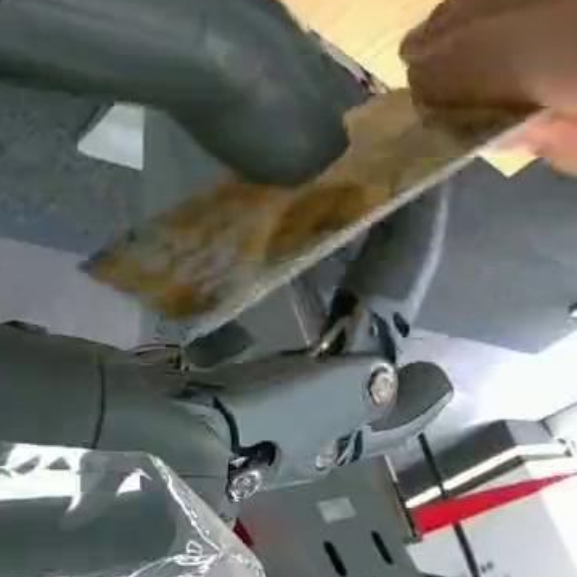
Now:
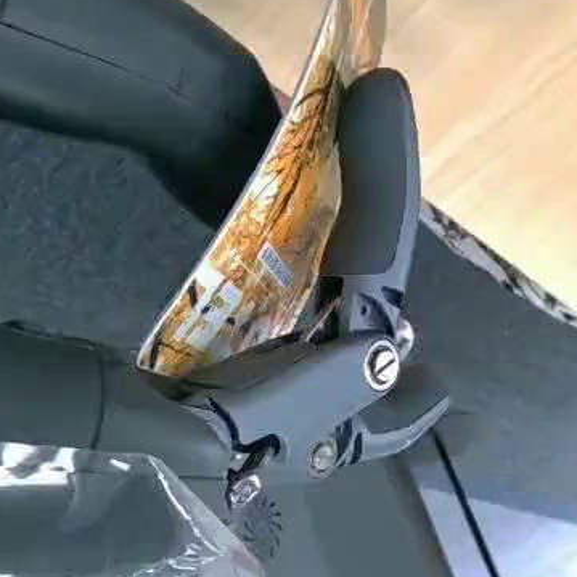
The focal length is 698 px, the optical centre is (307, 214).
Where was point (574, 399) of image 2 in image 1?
[479, 228]
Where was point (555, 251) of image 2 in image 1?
[359, 24]
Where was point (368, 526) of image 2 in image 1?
[268, 326]
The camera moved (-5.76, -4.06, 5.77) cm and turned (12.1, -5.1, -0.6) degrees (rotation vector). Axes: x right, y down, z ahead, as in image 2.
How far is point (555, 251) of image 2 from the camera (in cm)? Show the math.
Same point in image 1: (359, 24)
Lens distortion: small
Without the rotation = (359, 24) rotated by (-12.1, 5.1, 0.6) degrees = (421, 176)
Parallax in x = 421 - 555 = -134 px
Pixels from centre = 421 - 307 = 114 px
Depth = (focal length * move right - pixels from centre * move ahead) / parallax = (698 * (-5.76) - 114 * 5.77) / (-134) = (-4020.48 - 657.78) / (-134) = -4678.26 / (-134) = 34.9 cm
